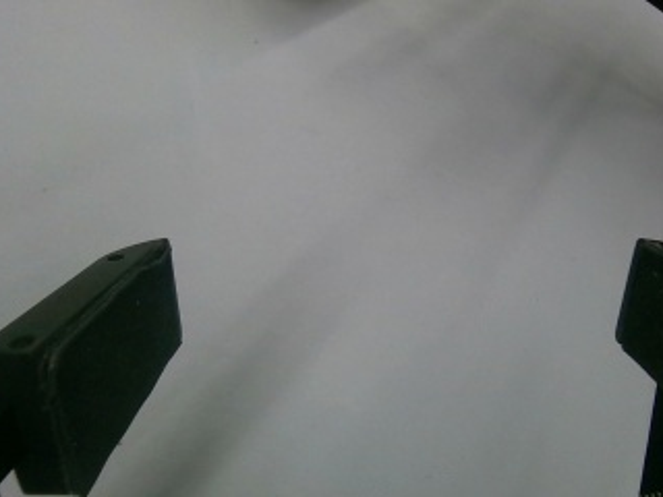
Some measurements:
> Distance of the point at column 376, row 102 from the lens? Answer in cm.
24.3
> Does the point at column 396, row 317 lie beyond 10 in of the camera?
nope
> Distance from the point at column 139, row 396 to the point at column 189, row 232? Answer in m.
0.098
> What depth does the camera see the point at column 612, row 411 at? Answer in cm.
19.0
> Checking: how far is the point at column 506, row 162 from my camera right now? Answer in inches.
10.0
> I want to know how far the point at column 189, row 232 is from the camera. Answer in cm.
17.1
